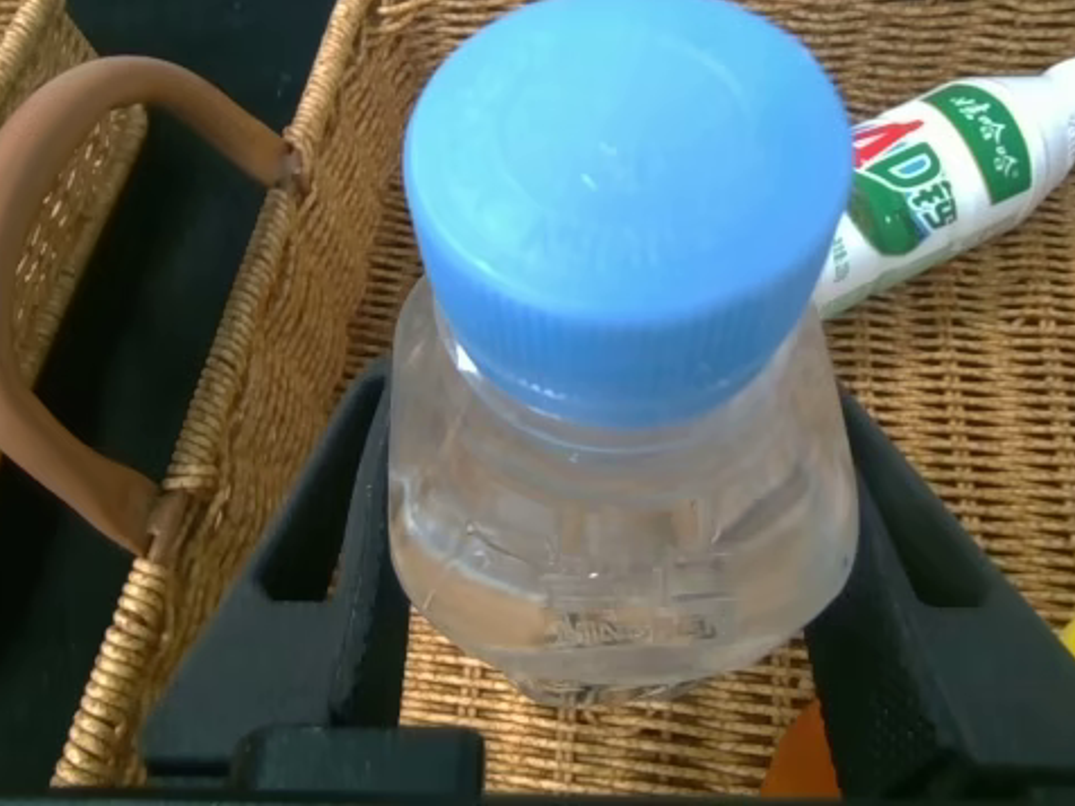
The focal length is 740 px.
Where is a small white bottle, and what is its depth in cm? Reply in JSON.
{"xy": [951, 161], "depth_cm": 21.2}
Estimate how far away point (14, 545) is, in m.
0.241
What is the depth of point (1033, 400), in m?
0.232
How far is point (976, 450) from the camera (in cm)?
22.7
